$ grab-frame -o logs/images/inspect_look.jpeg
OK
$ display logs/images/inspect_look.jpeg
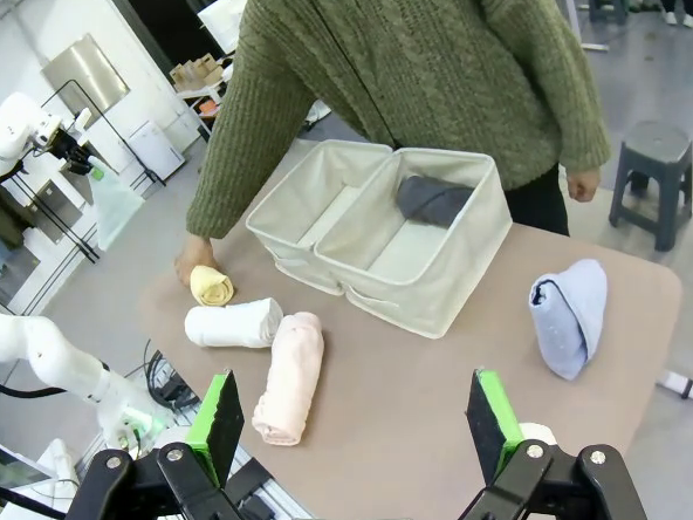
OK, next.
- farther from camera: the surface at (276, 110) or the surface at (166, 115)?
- the surface at (166, 115)
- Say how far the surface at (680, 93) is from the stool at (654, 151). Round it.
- around 1.3 metres
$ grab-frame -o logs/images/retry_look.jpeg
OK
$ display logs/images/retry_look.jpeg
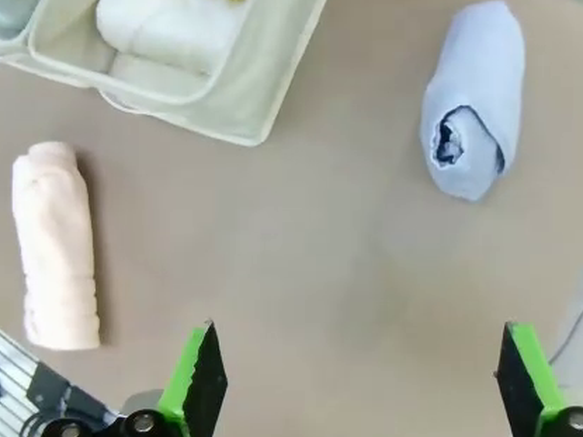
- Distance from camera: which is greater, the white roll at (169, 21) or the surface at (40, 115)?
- the surface at (40, 115)
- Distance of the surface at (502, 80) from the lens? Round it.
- around 0.4 metres
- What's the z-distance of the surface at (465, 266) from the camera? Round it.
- around 0.5 metres
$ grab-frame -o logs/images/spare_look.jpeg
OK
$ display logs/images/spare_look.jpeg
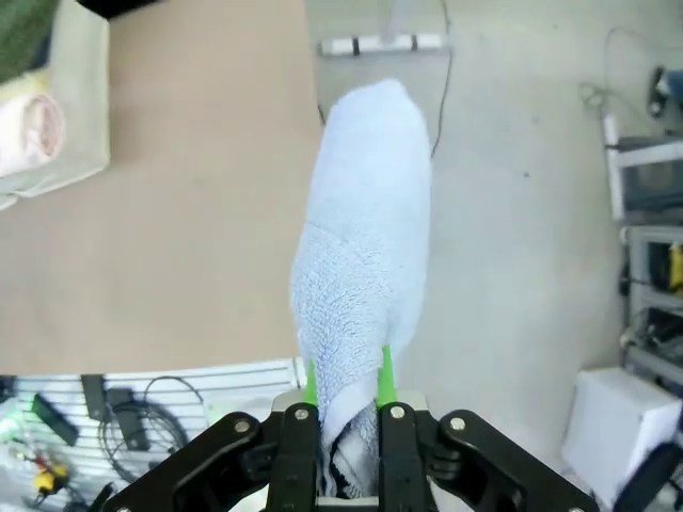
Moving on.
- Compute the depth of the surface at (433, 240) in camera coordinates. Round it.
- around 1.5 metres
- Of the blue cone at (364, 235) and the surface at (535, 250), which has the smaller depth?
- the blue cone at (364, 235)
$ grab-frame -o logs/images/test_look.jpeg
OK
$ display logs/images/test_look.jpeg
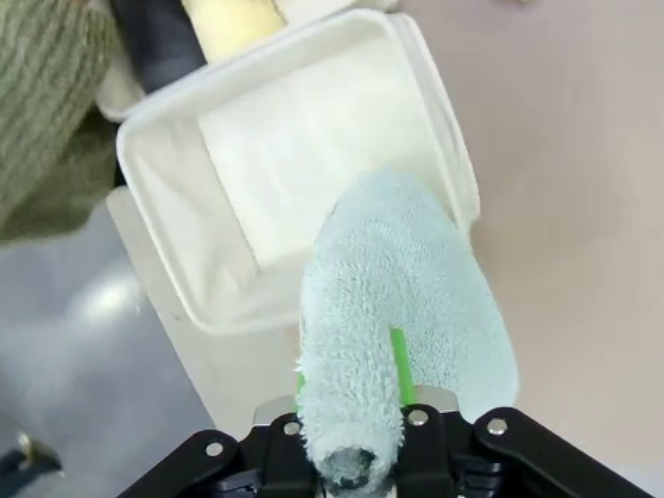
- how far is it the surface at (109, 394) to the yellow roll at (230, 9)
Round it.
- around 2.3 metres
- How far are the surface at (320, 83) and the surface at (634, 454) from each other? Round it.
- around 0.6 metres
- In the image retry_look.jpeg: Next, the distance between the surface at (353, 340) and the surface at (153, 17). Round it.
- around 0.4 metres
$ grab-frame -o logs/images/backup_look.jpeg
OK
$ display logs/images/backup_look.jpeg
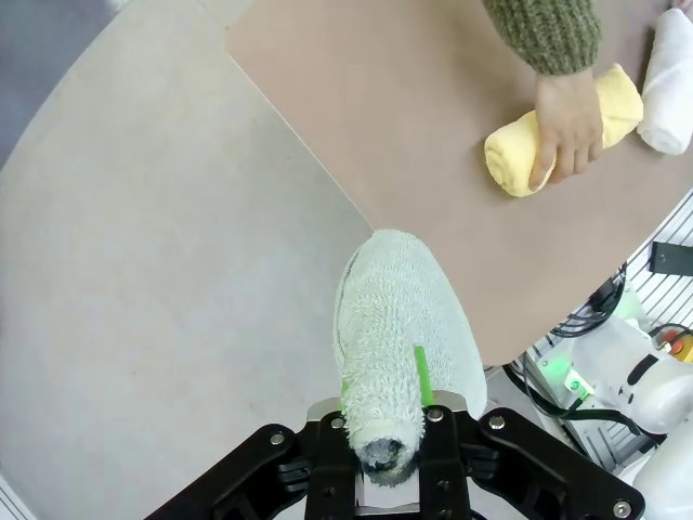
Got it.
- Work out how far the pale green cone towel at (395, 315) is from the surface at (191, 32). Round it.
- around 1.6 metres
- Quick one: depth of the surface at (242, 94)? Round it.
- around 1.3 metres
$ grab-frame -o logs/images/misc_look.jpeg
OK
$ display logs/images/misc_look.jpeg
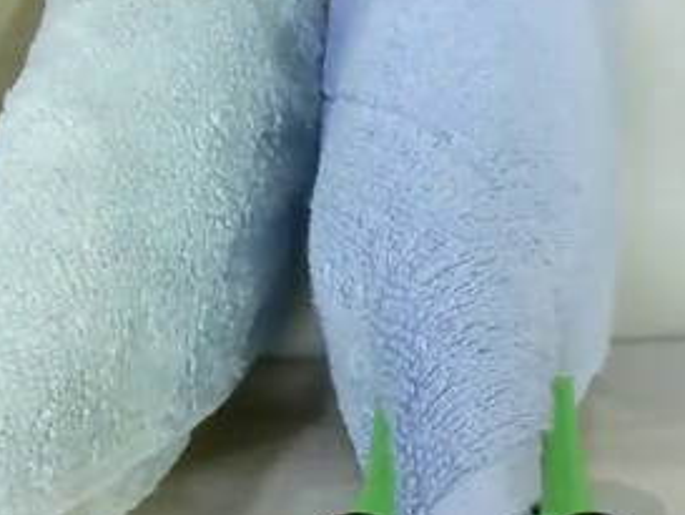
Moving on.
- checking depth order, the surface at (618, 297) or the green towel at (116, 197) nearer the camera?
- the green towel at (116, 197)
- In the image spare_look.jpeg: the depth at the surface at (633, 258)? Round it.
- around 1.4 metres
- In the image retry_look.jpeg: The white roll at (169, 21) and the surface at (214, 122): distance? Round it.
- around 0.1 metres
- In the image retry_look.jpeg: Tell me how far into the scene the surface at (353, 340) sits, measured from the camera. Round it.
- around 0.5 metres
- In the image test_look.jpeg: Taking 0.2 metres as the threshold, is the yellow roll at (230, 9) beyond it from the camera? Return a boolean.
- true
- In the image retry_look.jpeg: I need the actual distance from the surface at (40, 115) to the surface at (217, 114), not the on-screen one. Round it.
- around 0.3 metres
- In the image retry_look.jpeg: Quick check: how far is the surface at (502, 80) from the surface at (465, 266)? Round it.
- around 0.2 metres
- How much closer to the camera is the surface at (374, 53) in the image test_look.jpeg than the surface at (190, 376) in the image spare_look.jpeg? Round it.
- 0.2 metres
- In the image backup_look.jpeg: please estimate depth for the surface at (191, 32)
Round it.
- around 1.3 metres
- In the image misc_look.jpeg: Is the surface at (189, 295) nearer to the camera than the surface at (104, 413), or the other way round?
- the surface at (104, 413)
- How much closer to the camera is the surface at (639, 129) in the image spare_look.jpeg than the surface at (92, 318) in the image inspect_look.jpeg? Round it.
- 1.5 metres
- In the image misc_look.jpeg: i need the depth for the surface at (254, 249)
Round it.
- around 0.2 metres
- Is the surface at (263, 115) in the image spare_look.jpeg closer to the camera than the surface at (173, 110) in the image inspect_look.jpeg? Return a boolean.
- true
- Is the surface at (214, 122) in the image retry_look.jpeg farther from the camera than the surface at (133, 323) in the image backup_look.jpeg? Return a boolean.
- false
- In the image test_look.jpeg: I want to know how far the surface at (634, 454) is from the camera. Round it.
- around 0.6 metres
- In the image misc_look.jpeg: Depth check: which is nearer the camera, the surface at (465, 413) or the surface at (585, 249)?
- the surface at (465, 413)
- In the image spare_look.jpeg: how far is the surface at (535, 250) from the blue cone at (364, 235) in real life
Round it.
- around 1.5 metres
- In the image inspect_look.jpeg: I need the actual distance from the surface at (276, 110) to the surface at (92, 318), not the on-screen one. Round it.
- around 3.0 metres
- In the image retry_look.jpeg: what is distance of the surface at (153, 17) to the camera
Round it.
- around 0.4 metres
